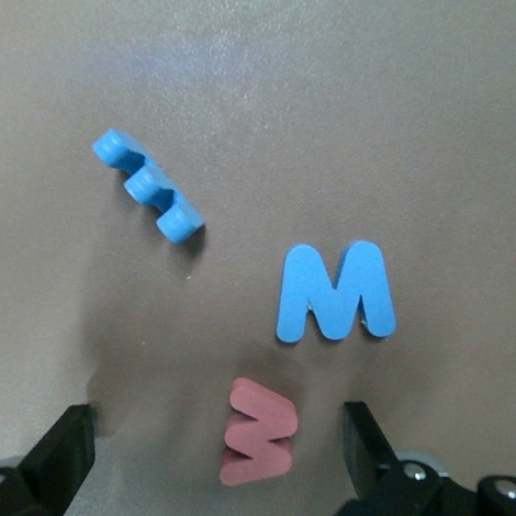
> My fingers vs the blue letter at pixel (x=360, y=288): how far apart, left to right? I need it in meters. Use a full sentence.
The left/right gap between the gripper fingers and the blue letter at pixel (x=360, y=288) measures 0.047 m to the right.
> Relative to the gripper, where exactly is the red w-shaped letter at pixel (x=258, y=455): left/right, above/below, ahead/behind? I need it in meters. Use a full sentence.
Your fingertips get to the red w-shaped letter at pixel (x=258, y=455) if you move the hand 0.014 m to the right, 0.006 m down and 0.022 m back.
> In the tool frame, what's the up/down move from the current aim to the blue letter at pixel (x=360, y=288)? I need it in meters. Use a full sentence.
In end-effector coordinates, the vertical delta from the gripper's pointing axis to the blue letter at pixel (x=360, y=288) is 0.052 m up.
